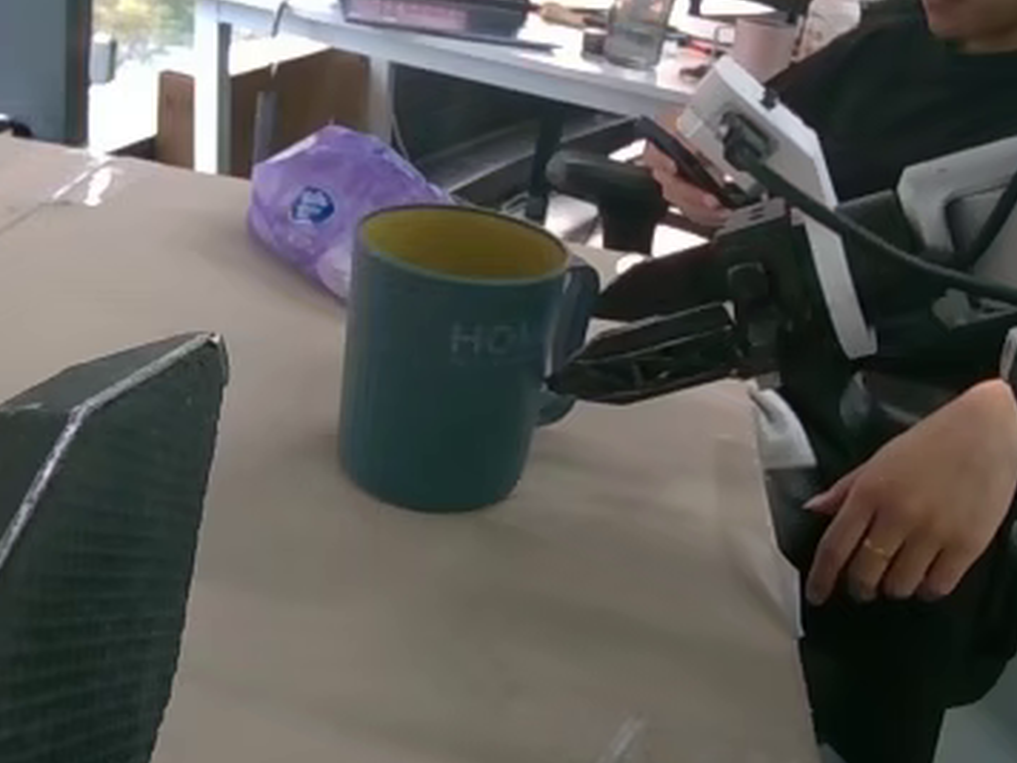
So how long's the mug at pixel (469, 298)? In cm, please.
10.9 centimetres or so.

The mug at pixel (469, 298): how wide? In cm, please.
Somewhere near 7.0 centimetres.

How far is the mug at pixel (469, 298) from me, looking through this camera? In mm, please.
363 millimetres or so.

